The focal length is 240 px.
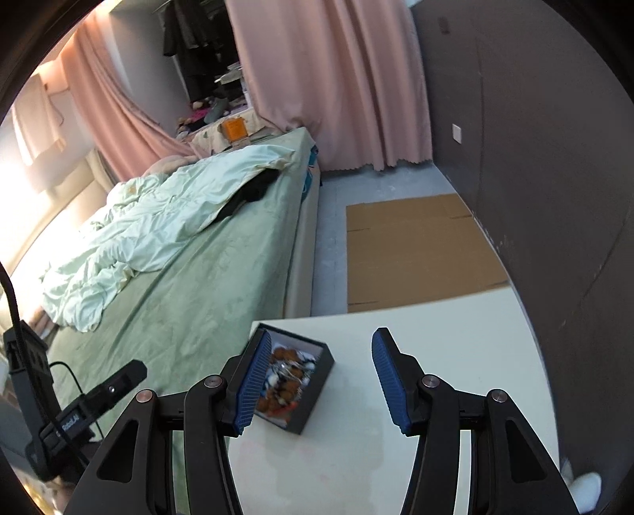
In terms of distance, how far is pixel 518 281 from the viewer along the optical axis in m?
0.690

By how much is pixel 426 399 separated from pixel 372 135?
1.522 metres

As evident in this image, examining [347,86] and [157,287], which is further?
[347,86]

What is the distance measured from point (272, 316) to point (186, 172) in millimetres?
949

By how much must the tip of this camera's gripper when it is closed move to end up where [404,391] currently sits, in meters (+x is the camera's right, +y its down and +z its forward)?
(0.027, 0.003, -0.058)

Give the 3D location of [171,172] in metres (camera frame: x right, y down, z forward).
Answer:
(-0.941, -0.629, 1.242)

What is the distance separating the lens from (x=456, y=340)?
28.4cm

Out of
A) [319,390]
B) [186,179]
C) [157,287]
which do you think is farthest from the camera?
[186,179]

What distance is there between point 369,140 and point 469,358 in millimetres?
1429

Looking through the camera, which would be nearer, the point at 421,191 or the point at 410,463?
the point at 410,463

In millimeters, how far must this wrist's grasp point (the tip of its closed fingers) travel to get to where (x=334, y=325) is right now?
231

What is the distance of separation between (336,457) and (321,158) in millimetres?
1587

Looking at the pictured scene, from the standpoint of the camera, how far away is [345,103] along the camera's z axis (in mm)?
1189

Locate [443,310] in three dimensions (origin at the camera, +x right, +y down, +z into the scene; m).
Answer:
(0.177, 0.055, 0.319)

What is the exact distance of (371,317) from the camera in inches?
13.76

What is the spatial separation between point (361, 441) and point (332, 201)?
1346 millimetres

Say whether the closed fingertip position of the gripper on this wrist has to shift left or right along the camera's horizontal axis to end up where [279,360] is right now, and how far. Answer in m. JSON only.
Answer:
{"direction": "left", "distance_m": 0.057}

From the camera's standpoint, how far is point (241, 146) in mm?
1224

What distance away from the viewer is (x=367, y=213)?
125.4 centimetres

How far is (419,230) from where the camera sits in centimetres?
106.5

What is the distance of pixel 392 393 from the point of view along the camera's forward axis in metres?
0.079

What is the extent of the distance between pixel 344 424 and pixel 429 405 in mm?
235

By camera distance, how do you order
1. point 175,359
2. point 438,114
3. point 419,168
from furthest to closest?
1. point 419,168
2. point 438,114
3. point 175,359

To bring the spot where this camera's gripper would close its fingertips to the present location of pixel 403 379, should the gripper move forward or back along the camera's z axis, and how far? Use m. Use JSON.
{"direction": "back", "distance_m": 0.052}

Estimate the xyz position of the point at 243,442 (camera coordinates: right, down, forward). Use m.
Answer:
(-0.102, 0.225, 0.256)

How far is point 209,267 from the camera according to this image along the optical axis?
0.542 m

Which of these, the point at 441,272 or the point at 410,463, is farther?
the point at 441,272
